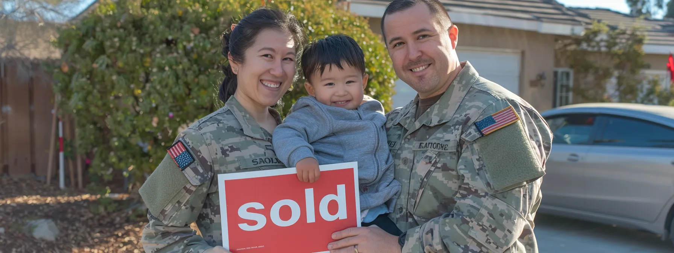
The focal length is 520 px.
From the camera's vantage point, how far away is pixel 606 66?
12586mm

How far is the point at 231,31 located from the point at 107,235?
404 cm

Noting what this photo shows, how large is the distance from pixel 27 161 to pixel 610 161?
8026mm

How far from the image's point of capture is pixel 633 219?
556 cm

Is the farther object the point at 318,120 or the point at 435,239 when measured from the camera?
the point at 318,120

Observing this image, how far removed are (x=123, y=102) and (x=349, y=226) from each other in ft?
14.2

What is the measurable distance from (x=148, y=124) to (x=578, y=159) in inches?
192

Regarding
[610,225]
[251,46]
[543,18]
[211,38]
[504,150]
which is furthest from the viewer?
[543,18]

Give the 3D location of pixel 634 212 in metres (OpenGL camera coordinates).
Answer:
(3.15, -0.91, -5.54)

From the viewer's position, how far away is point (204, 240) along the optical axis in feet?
6.88

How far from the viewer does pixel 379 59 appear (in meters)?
5.67

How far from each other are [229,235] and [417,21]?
118 cm

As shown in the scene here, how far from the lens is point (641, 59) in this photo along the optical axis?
12.5 metres

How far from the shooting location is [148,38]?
5.60 m

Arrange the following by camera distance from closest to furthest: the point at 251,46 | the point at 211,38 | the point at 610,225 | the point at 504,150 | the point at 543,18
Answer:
the point at 504,150
the point at 251,46
the point at 211,38
the point at 610,225
the point at 543,18

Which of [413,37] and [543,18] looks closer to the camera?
[413,37]

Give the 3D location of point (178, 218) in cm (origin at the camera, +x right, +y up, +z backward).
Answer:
(-61, -35, -201)

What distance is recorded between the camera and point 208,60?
5594 mm

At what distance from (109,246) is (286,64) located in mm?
3971

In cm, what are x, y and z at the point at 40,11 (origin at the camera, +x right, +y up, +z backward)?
(-445, 172, -787)

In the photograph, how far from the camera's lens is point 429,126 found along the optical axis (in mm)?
2189

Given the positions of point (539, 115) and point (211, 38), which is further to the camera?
point (211, 38)

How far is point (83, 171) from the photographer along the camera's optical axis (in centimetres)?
780
